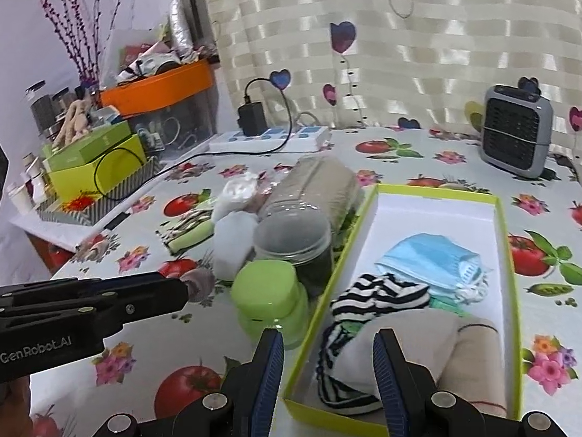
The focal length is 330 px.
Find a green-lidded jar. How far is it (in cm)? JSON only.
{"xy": [269, 299], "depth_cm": 22.8}
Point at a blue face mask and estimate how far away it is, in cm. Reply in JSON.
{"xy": [449, 267], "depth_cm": 25.1}
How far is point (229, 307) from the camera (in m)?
0.309
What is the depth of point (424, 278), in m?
0.259
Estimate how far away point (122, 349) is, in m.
0.278
